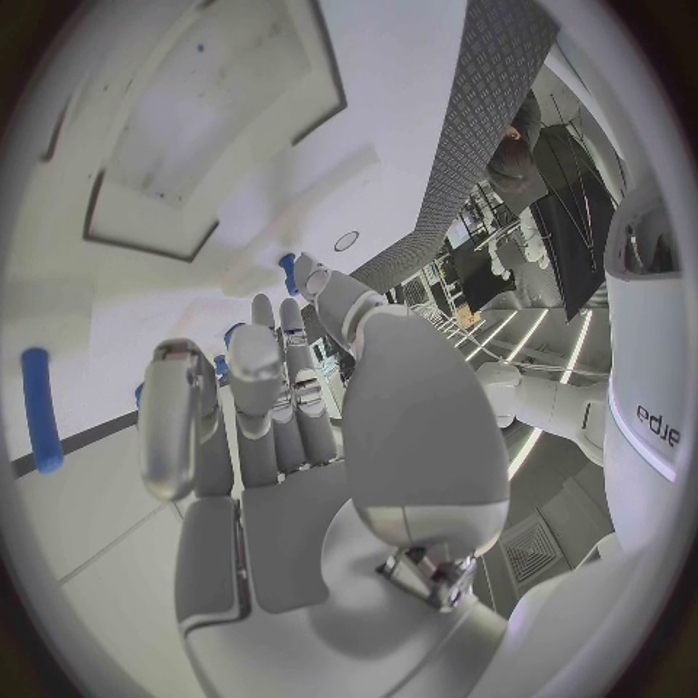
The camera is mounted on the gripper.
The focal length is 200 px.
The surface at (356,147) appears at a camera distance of 2.9 inches.
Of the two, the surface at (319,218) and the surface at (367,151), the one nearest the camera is the surface at (367,151).
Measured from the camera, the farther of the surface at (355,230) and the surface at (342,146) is the surface at (355,230).
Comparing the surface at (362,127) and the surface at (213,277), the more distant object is the surface at (213,277).
